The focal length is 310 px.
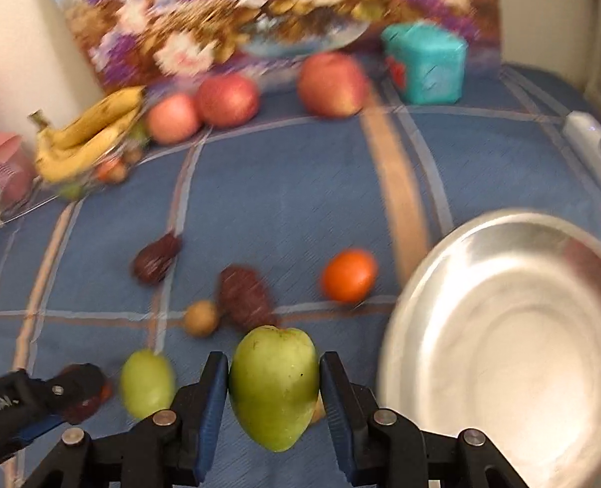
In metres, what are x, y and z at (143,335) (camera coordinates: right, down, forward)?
(-0.130, 0.074, 0.223)

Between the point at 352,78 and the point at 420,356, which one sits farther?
the point at 352,78

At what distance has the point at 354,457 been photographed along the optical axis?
61 mm

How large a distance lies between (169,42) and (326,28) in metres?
0.204

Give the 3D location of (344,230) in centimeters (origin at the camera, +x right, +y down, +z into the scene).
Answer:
(3.4, -1.1, 23.6)

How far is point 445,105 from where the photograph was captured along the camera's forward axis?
12.08 inches

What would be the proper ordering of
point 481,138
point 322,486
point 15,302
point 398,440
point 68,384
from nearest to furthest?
point 398,440
point 68,384
point 322,486
point 481,138
point 15,302

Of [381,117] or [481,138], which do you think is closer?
[481,138]

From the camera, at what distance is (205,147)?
0.341m

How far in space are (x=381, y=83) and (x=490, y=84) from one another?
0.163 meters

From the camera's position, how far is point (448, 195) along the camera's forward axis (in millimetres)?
232

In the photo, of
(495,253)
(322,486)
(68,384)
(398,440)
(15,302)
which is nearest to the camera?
(398,440)

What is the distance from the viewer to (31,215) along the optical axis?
1.346 ft

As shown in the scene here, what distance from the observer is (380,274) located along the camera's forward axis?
0.694 ft

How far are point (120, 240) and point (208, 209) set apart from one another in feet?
0.365

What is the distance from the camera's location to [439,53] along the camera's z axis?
25.4 cm

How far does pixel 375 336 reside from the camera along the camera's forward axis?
189 mm

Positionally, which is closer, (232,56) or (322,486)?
(322,486)

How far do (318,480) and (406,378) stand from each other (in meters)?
0.082

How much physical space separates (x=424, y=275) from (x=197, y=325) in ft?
0.510

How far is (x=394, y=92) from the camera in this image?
13.32 inches

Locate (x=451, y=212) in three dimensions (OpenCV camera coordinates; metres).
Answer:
(0.121, -0.028, 0.223)

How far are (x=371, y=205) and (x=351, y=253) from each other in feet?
0.213
